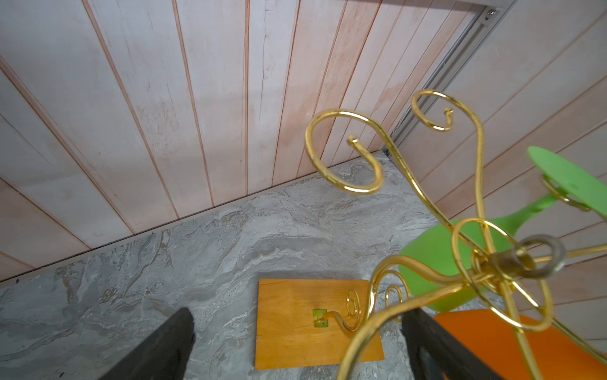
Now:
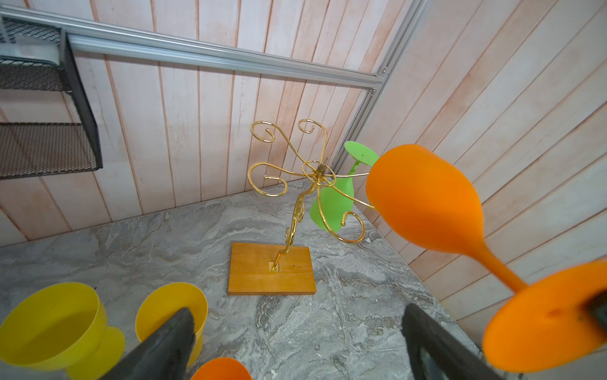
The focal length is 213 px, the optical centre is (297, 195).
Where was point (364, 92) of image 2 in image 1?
[470, 17]
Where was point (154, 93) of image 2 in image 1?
[84, 44]
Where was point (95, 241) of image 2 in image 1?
[62, 290]
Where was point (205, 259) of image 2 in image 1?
[222, 308]
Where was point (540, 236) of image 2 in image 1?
out of view
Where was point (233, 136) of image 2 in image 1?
[252, 113]
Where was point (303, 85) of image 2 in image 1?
[377, 8]
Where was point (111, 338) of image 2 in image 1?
out of view
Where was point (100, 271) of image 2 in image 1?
[69, 342]
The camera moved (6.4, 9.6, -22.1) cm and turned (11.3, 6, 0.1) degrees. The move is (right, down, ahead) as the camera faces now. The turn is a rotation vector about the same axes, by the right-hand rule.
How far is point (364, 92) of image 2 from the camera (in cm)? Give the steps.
Match in image 1: (470, 17)
Lens distortion: small, but non-square pixels can throw off triangulation
Depth by eye: about 74.7 cm
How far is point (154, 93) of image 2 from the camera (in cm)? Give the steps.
Match in image 1: (84, 44)
Lens distortion: small, but non-square pixels can throw off triangulation
Depth by eye: about 41.5 cm
